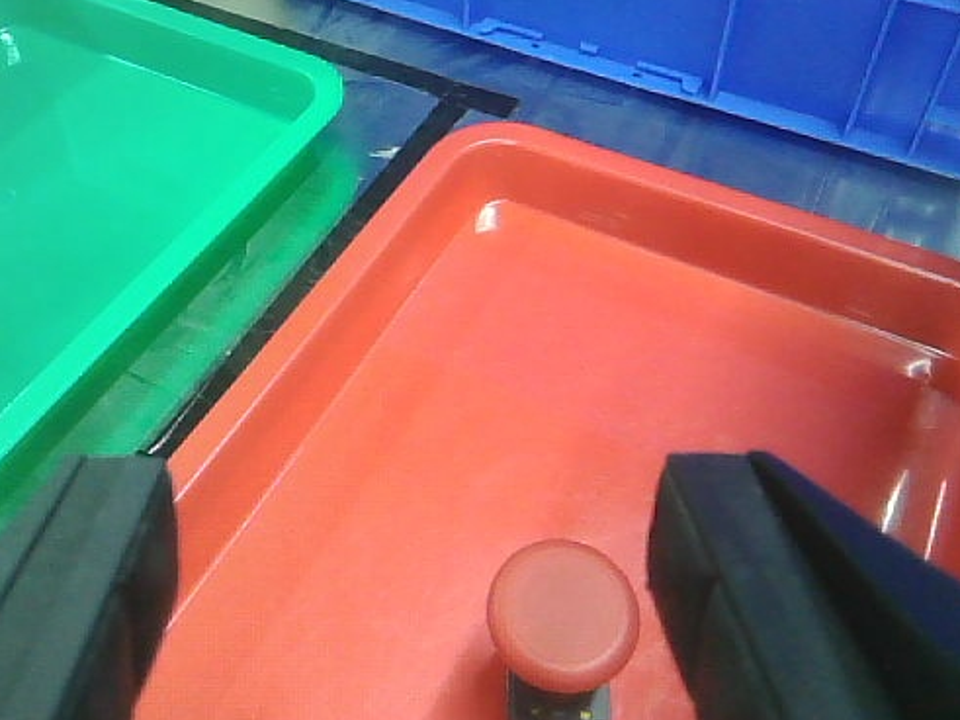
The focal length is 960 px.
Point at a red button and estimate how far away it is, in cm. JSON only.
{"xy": [564, 611], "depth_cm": 24.3}
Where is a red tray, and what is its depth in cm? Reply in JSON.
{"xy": [560, 312], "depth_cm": 40.4}
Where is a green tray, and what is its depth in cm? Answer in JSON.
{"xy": [73, 132], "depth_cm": 50.2}
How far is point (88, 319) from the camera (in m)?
0.414
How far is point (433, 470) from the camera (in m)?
0.356
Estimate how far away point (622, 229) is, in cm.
42.6
